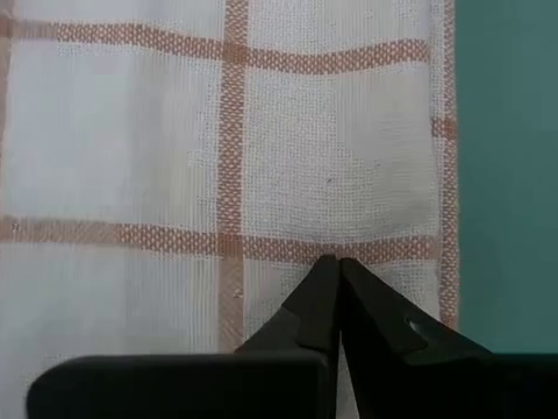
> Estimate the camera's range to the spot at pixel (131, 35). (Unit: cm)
12.0 cm
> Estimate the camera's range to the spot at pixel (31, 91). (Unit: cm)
12.1 cm
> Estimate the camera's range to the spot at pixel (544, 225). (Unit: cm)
11.3 cm
